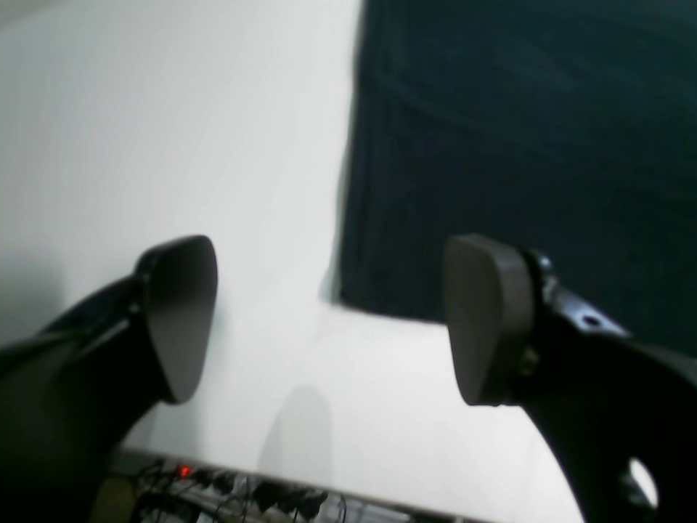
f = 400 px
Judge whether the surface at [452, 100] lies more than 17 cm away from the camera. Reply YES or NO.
YES
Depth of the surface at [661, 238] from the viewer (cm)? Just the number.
25.5
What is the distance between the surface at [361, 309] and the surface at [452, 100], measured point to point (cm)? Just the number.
16.7
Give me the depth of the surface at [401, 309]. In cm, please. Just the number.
21.6
